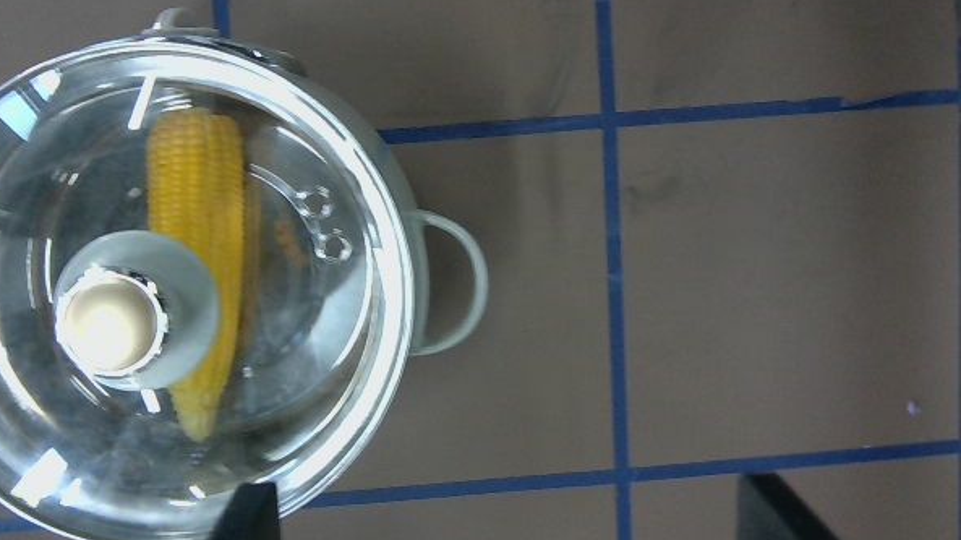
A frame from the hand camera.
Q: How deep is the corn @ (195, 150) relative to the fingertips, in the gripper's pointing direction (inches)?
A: 9.4
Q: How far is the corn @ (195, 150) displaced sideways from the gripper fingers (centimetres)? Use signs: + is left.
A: 14.3
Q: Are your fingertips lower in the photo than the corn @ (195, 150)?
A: yes
